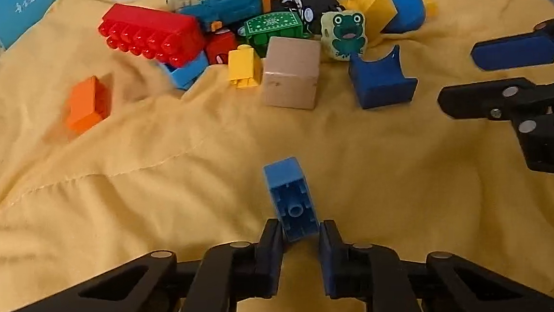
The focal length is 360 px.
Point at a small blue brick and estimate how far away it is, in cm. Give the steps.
Pixel: (291, 201)
Endpoints: (279, 161), (303, 238)
Size in pixels = √((303 - 279)² + (238 - 161)²) = 81 px
Physical size ≈ 3.4 cm
Distance = focal length · physical size / size in pixels = 360 · 3.4 / 81 = 15.1 cm
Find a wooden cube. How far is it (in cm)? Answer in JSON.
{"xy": [291, 78], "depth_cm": 17.8}
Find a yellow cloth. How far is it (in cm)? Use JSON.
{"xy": [59, 216], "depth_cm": 15.5}
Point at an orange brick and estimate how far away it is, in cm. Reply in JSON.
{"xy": [88, 105], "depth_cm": 18.1}
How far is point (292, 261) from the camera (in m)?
0.150
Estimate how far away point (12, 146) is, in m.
0.178
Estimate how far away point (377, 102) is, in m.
0.192
